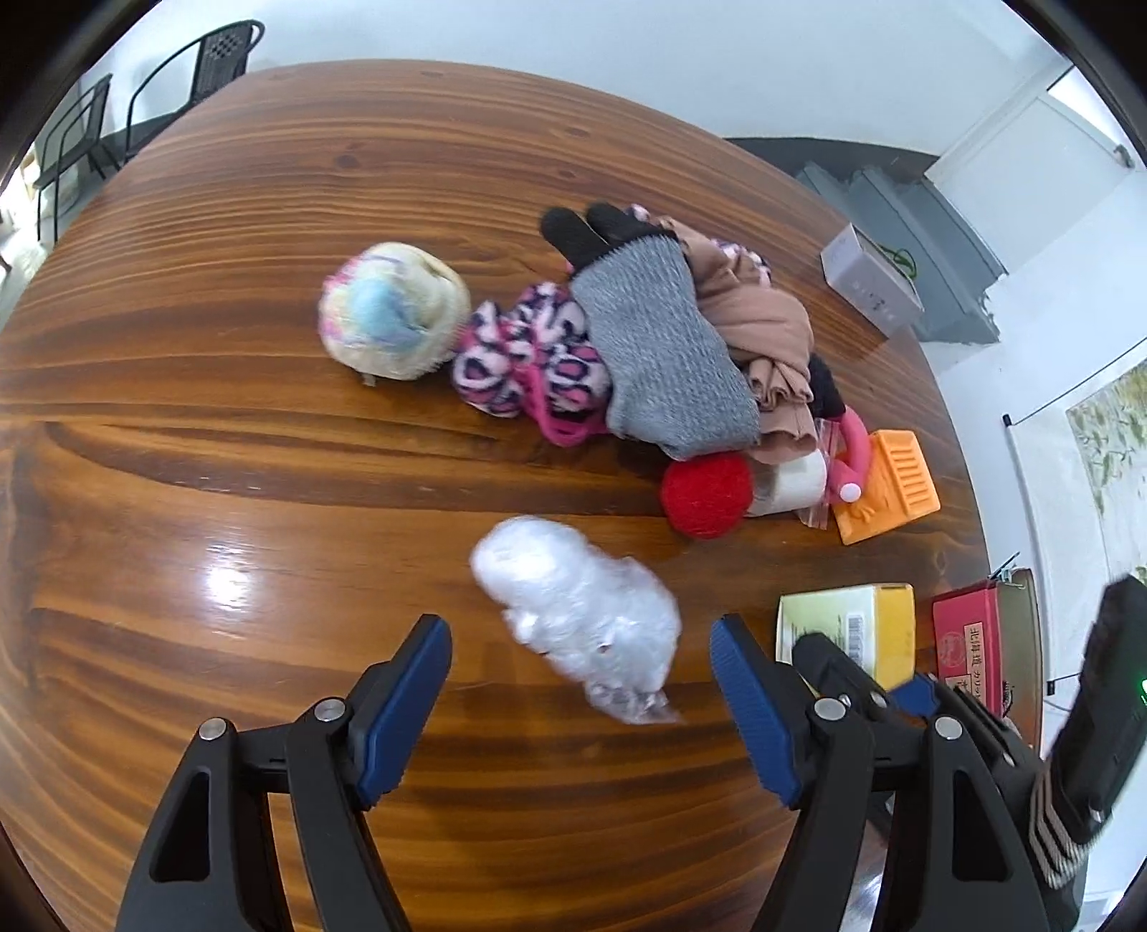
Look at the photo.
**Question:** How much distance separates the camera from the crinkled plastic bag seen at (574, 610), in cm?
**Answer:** The estimated depth of the crinkled plastic bag seen at (574, 610) from the camera is 13.4 cm.

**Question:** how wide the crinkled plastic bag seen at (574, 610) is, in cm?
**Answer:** The crinkled plastic bag seen at (574, 610) measures 4.7 cm across.

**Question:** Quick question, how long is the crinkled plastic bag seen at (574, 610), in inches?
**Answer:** The real-world length of the crinkled plastic bag seen at (574, 610) comes to approximately 3.1 in.

